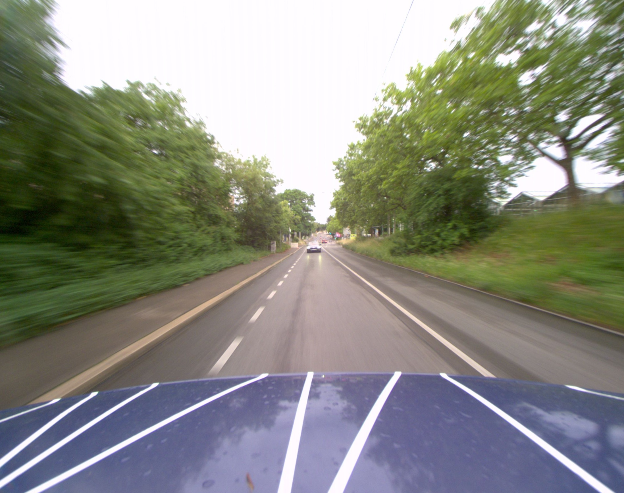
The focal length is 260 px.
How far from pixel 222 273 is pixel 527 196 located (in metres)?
40.0

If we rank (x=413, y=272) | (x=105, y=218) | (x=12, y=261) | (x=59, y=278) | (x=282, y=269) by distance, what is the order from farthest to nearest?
(x=282, y=269)
(x=413, y=272)
(x=105, y=218)
(x=59, y=278)
(x=12, y=261)

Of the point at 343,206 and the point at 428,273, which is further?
the point at 343,206

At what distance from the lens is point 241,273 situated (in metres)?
12.2

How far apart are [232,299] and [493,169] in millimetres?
19321

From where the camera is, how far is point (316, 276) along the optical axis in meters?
11.7

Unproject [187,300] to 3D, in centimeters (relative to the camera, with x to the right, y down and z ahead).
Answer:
(-327, 143, 682)

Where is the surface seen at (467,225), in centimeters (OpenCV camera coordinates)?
(839, -115, 1404)

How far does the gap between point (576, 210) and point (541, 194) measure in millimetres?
30835

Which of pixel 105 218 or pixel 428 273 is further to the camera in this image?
pixel 428 273

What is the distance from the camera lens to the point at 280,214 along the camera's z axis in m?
31.6

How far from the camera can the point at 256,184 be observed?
1989 cm

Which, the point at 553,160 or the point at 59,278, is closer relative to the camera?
the point at 59,278

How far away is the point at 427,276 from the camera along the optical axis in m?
11.9

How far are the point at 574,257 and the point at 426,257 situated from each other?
7.28 meters

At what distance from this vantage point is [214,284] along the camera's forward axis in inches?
368

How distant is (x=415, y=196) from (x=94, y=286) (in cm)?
1461

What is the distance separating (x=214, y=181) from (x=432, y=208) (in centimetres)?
1129

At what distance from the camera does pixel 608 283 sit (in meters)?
5.80

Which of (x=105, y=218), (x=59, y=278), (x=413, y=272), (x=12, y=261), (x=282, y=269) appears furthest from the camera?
(x=282, y=269)

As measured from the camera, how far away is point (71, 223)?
5896mm

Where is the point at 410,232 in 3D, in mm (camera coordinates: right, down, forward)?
(6021, -862, 15908)

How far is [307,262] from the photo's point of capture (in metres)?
18.9
